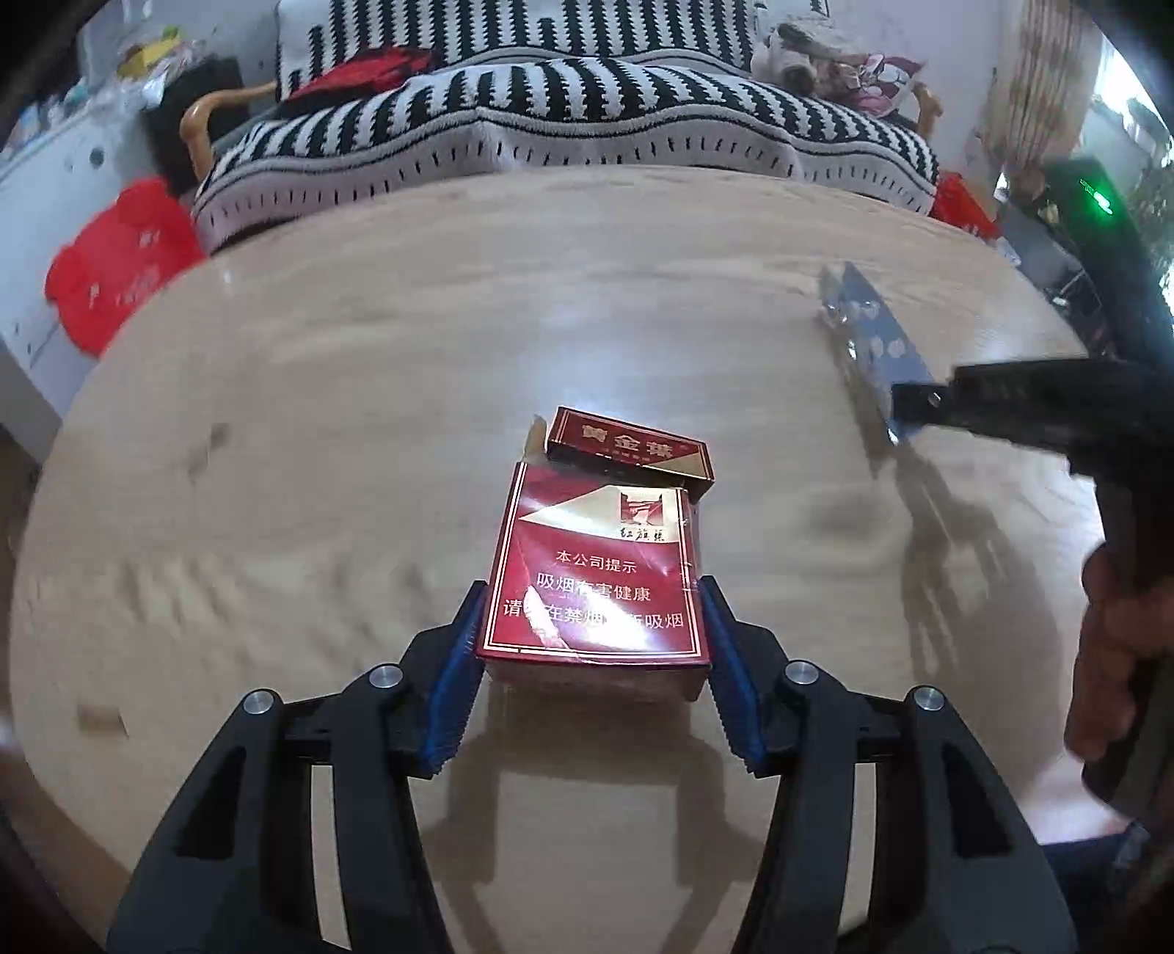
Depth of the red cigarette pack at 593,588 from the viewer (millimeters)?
111 mm
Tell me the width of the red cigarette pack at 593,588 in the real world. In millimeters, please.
53 mm
